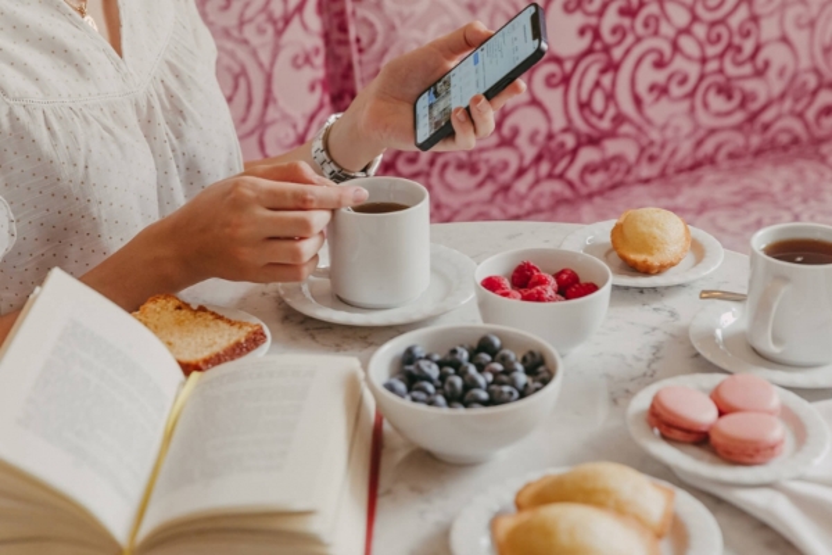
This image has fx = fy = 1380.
Taking 50cm as the threshold, is the white plate @ (706, 457) beyond it from the camera? Yes or no? -> Yes
How far away does the white bowl of blueberries @ (465, 387) sit from the point where this was shot, in centimeters? -> ~93.7cm
What's the range from the camera to the bread plate @ (631, 278), in centimeters? -> ~122.1cm
Measured from the camera, is the surface at (186, 391) farther than the surface at (103, 174)? Yes or no? -> No
From the camera, how far is the saucer under teacup @ (418, 310), in centimeters? -> ~117.6cm
